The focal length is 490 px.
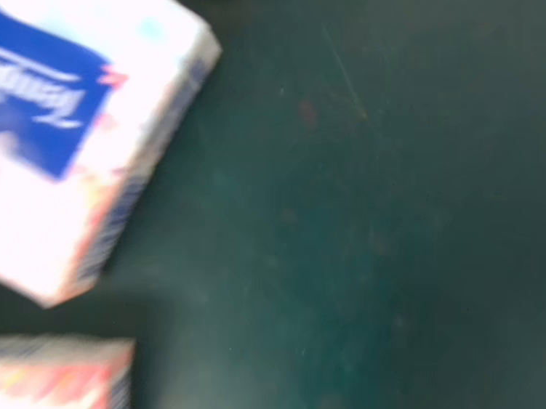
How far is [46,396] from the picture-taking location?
0.128 metres

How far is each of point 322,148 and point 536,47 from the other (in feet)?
0.266

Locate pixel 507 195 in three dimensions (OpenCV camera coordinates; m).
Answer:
(0.082, -0.003, 0.163)

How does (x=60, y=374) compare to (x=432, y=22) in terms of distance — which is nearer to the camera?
(x=60, y=374)

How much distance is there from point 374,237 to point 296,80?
0.054 metres

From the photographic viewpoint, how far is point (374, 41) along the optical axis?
16.6 cm

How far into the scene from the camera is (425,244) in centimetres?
16.2

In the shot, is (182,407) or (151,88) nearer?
(151,88)

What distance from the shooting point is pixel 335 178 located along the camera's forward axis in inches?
6.42

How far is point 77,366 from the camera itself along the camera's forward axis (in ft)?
0.427

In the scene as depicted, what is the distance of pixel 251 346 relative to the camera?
160 mm

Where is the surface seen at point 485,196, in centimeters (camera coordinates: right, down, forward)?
(7.4, -0.2, 16.3)

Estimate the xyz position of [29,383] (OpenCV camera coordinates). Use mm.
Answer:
(-61, 43, 128)

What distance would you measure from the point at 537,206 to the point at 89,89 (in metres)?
0.144

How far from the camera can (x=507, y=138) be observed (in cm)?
16.4

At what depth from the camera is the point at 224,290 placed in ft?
0.528

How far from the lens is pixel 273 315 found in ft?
0.526

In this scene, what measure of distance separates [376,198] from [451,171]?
0.027m

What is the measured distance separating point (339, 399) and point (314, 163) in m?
0.075

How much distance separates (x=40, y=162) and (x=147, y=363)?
0.216 ft

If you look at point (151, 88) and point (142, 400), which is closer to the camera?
point (151, 88)
